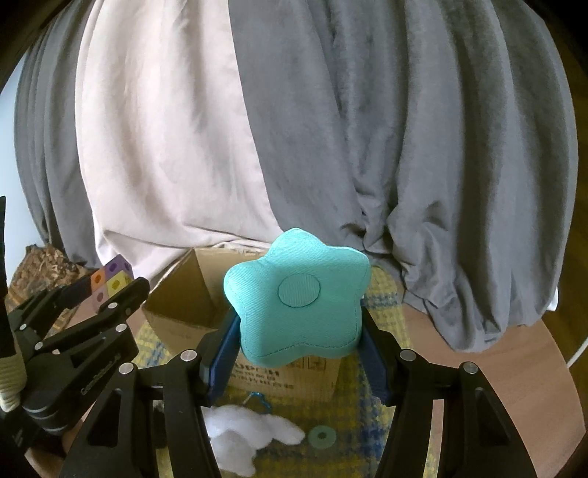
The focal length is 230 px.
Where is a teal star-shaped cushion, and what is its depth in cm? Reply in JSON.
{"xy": [294, 299], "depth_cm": 10.2}
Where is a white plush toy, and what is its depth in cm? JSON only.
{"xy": [237, 432], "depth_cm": 18.3}
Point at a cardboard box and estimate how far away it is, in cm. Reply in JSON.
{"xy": [188, 302], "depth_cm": 32.2}
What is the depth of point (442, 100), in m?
0.223
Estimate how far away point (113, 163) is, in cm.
28.2
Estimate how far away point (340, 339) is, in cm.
9.0
